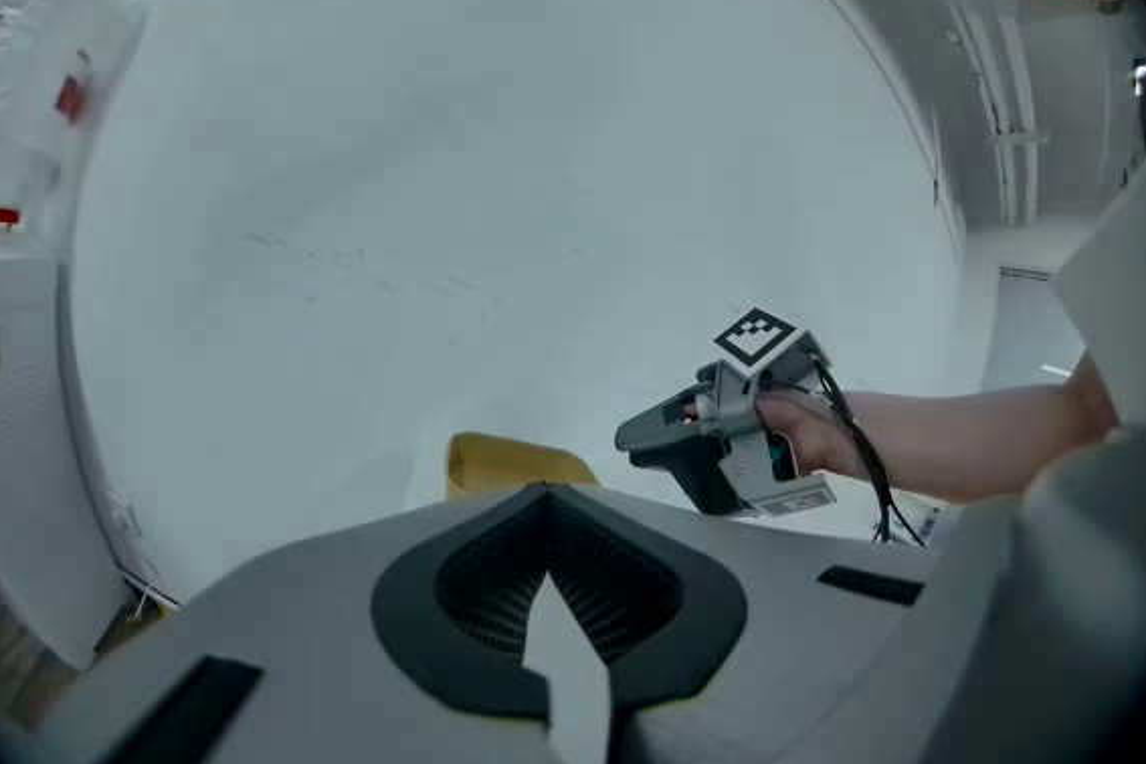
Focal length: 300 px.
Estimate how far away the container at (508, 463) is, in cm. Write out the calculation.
Real size ≈ 17.6 cm
Opposite edges: (445, 465), (587, 465)
Size in the image = 587 − 445 = 142 px
Depth = focal length × real size / size in the image = 300 × 17.6 / 142 = 37.2 cm
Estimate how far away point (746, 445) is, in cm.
19.6
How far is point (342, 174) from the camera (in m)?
0.289
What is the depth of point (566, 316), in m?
0.395
